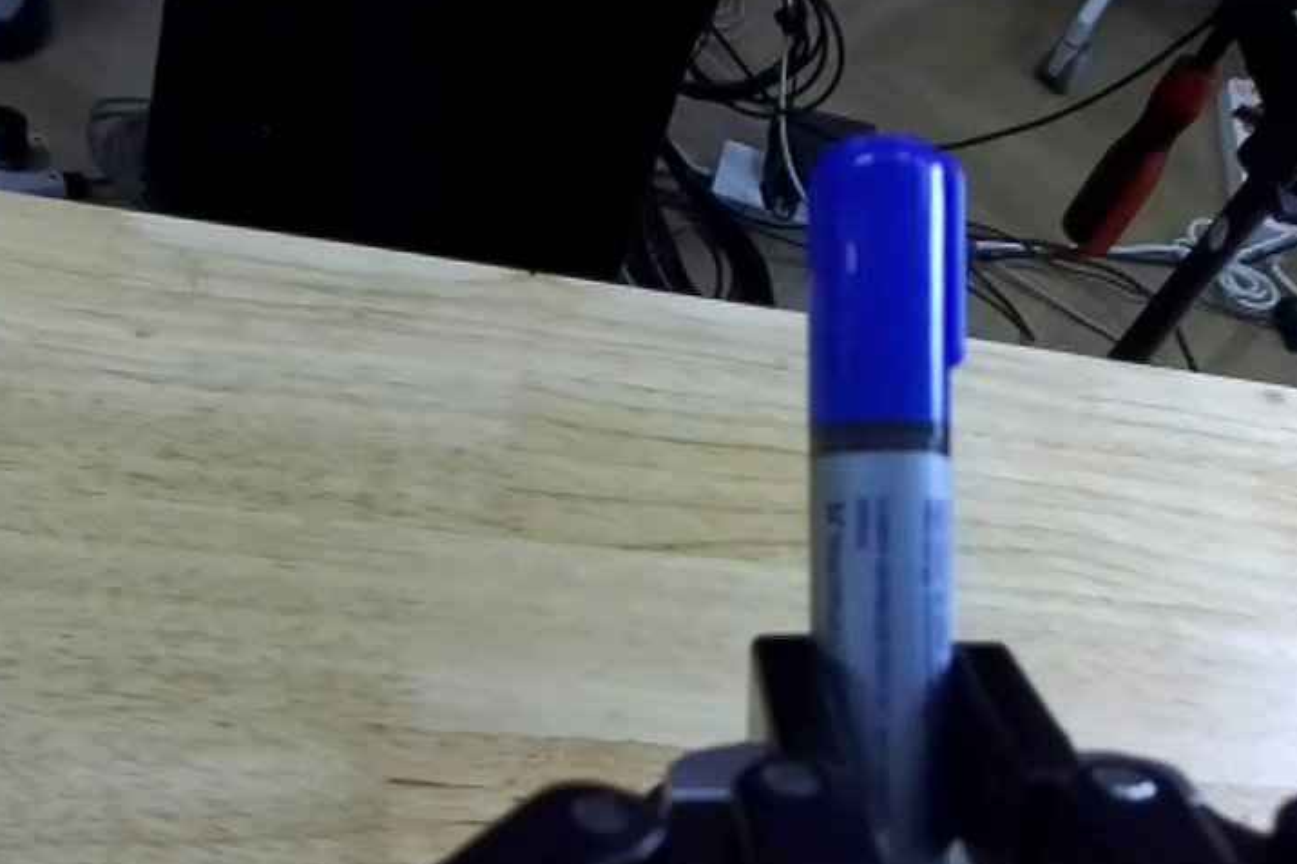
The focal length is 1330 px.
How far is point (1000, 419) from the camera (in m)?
0.37
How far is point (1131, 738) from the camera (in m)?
0.32
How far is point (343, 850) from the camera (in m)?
0.26
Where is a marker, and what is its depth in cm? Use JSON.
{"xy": [879, 547], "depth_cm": 16.1}
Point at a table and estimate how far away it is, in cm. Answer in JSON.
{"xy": [28, 683], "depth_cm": 25.8}
